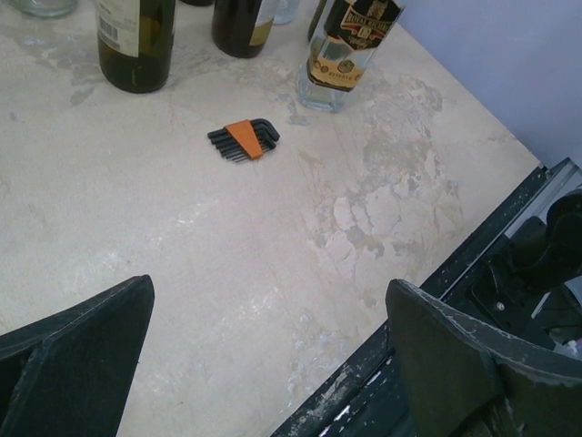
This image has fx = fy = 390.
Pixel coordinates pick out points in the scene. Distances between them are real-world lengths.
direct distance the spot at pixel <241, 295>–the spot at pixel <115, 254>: 11.5 centimeters
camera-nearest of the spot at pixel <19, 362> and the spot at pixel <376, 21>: the spot at pixel <19, 362>
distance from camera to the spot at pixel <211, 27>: 52.9 centimeters
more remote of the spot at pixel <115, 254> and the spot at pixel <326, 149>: the spot at pixel <326, 149>
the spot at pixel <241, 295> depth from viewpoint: 35.8 centimeters
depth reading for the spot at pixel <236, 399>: 31.4 centimeters
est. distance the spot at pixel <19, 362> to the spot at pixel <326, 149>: 44.0 centimeters
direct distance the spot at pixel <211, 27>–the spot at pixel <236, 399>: 46.2 centimeters
